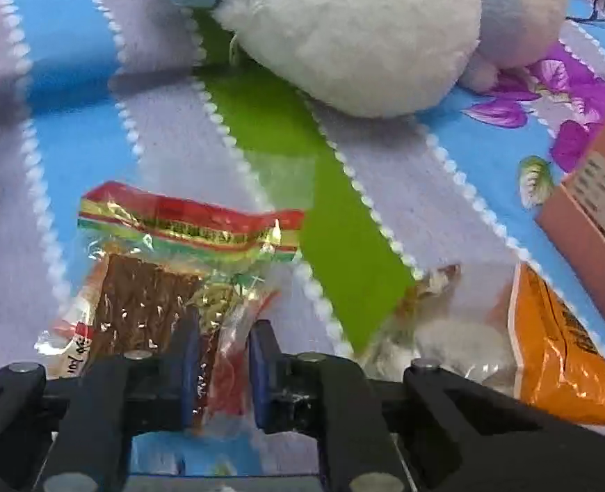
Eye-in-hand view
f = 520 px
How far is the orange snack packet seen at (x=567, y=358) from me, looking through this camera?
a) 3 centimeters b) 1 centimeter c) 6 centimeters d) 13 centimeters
d

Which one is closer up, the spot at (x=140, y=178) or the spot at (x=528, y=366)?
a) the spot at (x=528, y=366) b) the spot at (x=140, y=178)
a

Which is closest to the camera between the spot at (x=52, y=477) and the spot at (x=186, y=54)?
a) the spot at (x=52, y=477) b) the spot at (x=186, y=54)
a

